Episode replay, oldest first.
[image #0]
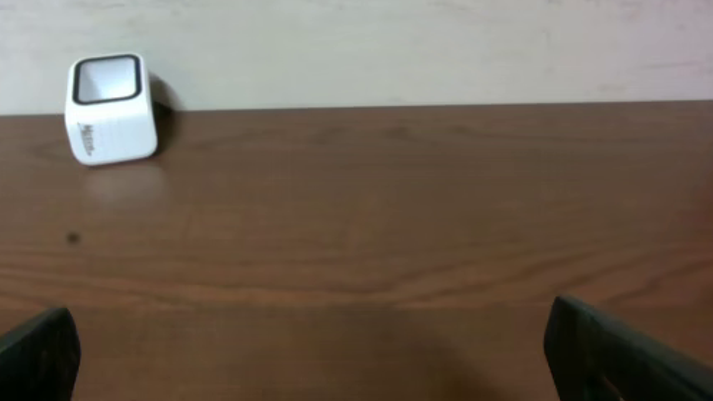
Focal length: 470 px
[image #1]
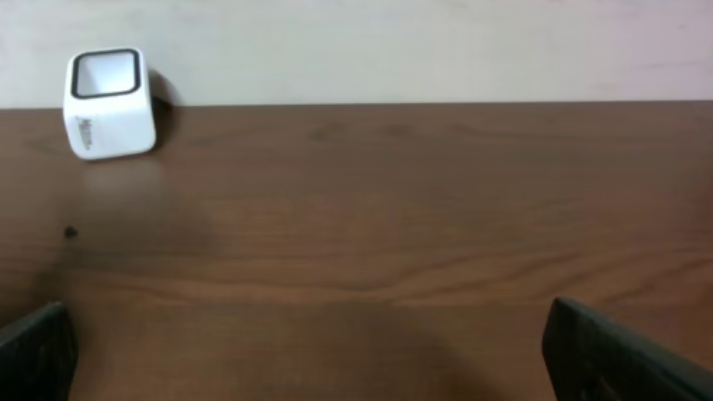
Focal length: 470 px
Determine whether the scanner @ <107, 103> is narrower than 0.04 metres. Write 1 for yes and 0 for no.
0
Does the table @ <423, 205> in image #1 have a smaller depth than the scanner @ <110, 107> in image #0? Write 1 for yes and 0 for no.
1
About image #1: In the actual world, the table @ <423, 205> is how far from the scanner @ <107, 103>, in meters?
Approximately 0.330 metres.
